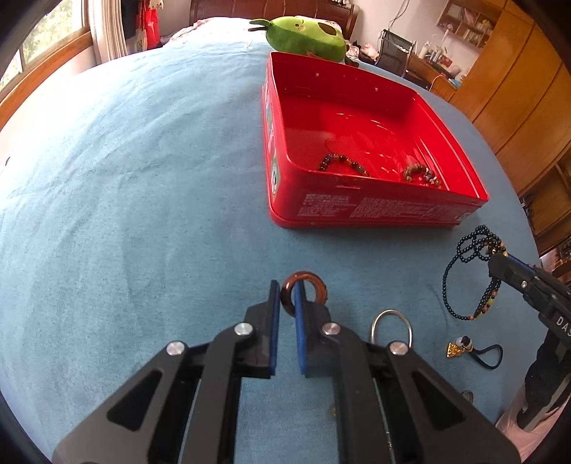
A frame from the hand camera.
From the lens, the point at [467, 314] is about 7 in away.
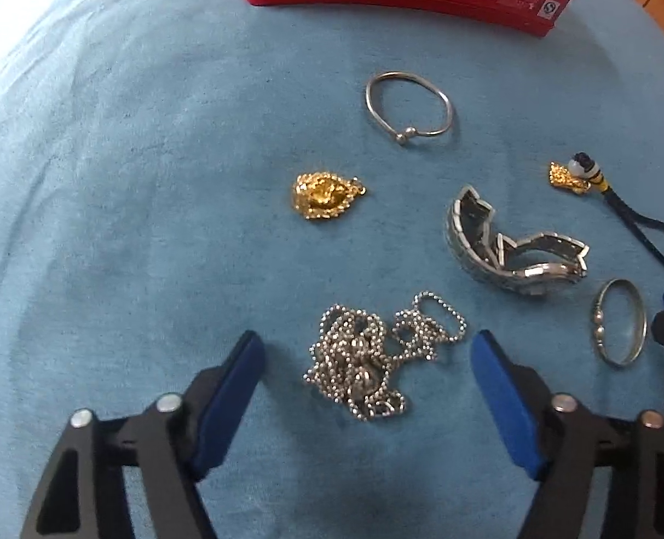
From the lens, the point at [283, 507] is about 4 in away.
